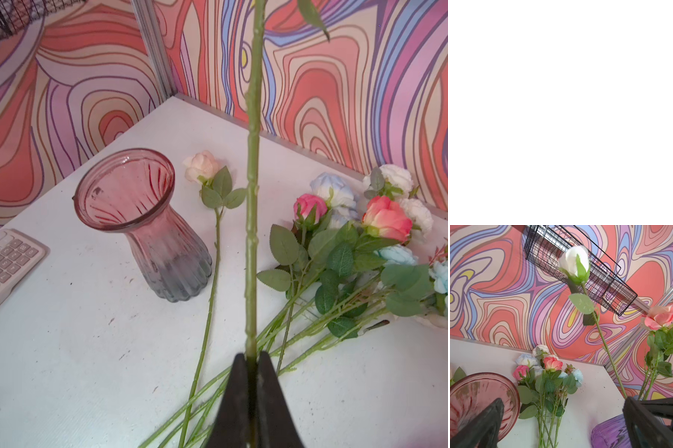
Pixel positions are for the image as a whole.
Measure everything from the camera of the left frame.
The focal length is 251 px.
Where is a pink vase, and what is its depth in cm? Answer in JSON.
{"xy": [144, 229], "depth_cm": 25.1}
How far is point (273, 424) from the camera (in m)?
0.062
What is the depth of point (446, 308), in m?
0.297
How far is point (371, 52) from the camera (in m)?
0.400
